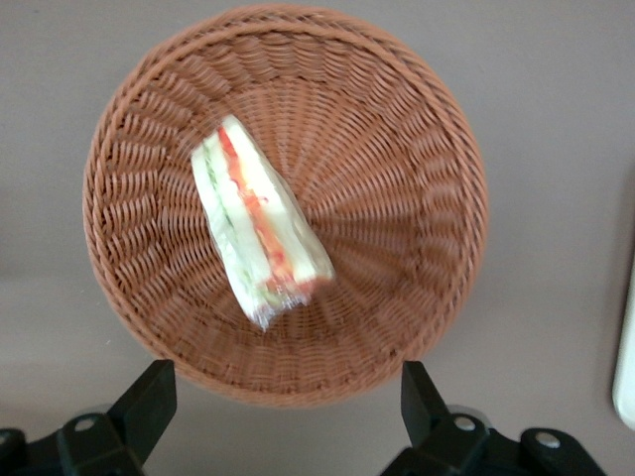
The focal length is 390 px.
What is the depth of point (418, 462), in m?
0.082
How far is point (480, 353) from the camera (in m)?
0.360
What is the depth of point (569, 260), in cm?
34.3
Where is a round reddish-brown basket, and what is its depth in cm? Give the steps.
Position in the image: (417, 149)
Edges: (95, 135), (475, 273)
Size in the image = √((475 − 95)² + (273 − 135)²) = 404 px
Actual size ≈ 28.8 cm
Distance from the camera = focal length × actual size / size in the image = 390 × 28.8 / 404 = 27.8 cm
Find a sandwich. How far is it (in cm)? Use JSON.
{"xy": [260, 223], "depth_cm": 23.1}
